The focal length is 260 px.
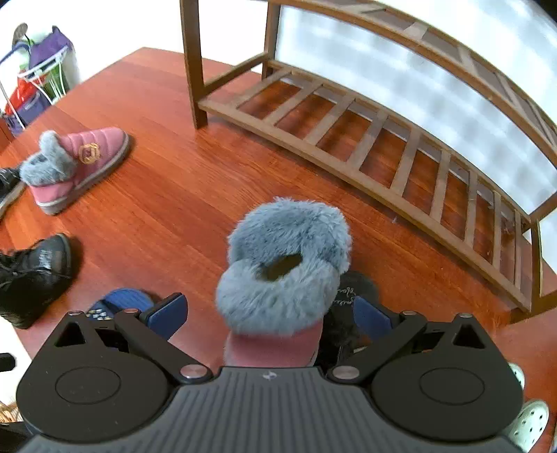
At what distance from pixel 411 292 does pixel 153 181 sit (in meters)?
0.407

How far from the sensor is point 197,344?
26.2 centimetres

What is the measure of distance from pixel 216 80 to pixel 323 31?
222mm

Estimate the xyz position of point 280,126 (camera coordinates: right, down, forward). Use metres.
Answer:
(0.015, -0.187, 0.432)

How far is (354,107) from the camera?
1.525ft

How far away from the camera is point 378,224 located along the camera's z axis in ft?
1.170

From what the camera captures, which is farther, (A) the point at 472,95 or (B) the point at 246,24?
(B) the point at 246,24

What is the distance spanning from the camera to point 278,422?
4.0 cm

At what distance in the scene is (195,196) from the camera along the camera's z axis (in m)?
0.351

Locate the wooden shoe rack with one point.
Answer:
(383, 139)

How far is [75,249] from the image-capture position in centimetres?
29.4

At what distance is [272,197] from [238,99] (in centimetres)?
18.3

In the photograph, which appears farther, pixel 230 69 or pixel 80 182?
pixel 230 69

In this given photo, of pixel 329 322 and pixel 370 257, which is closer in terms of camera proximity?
pixel 329 322

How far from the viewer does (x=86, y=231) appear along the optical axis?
1.011 ft

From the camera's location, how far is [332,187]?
0.379m

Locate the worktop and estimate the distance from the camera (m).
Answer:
(167,195), 0.348 m

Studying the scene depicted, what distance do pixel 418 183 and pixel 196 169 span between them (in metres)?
0.380

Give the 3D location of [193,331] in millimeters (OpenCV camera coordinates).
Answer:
(-88, 112, 269)

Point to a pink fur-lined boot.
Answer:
[279, 279]
